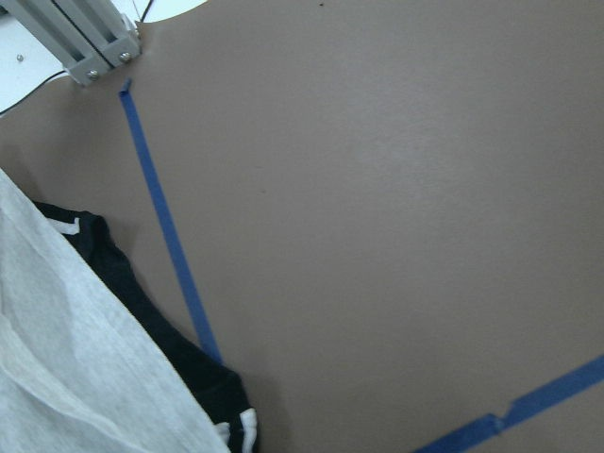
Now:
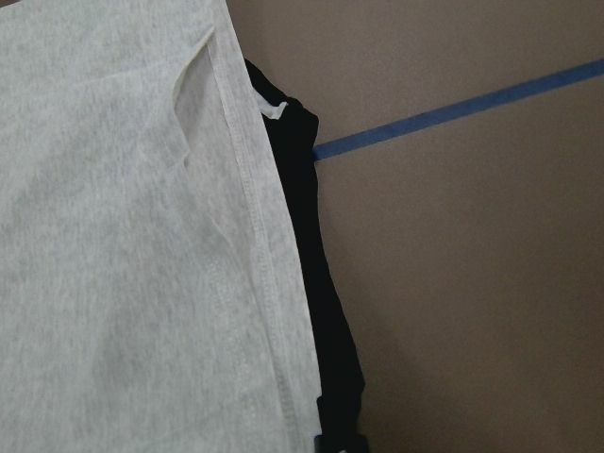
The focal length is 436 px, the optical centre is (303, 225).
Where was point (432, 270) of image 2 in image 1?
out of view
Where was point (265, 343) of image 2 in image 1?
out of view
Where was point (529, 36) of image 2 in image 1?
out of view
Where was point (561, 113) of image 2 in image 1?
out of view
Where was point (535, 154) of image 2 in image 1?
out of view
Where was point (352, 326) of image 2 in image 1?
out of view
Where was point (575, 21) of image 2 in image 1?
out of view
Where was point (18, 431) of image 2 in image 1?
out of view
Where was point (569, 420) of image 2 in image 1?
out of view
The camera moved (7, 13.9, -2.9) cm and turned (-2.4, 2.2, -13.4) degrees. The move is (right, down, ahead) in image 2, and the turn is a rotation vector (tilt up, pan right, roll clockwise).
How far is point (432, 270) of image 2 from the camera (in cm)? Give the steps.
In image 1: out of view, so can't triangulate
Depth by eye ≈ 22.4 cm
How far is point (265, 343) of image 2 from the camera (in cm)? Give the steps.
In image 1: out of view, so can't triangulate
Depth by eye ≈ 21.4 cm
